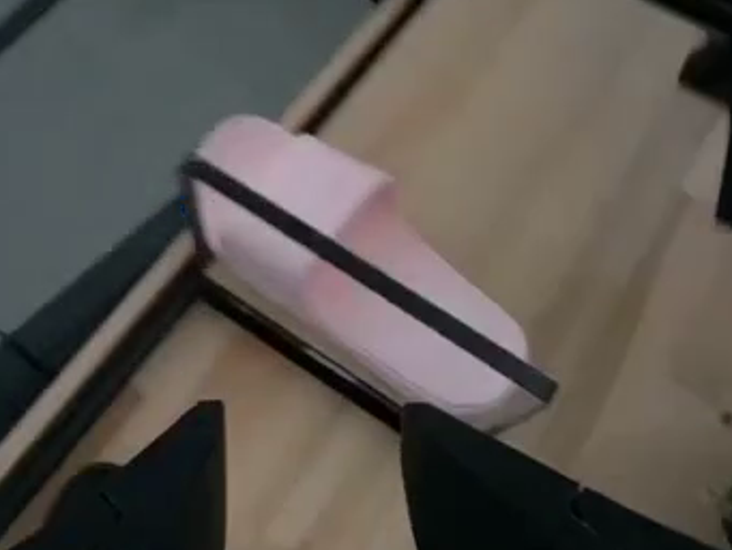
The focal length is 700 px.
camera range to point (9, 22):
159.8 centimeters
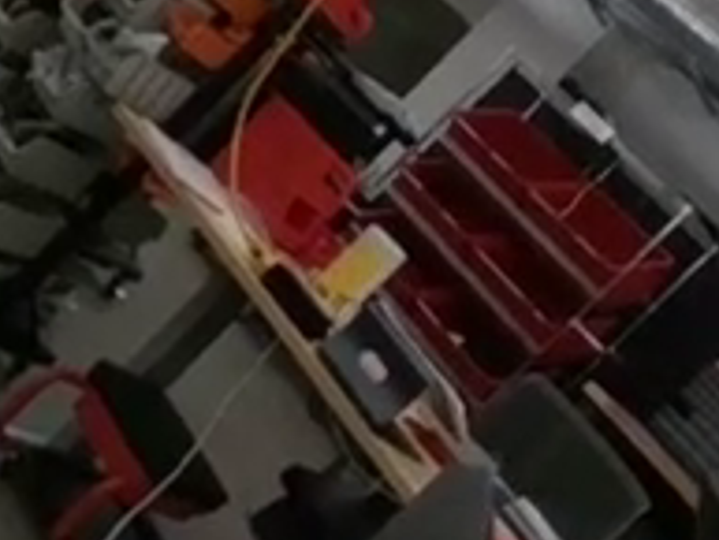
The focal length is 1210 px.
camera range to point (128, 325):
359.1 centimeters
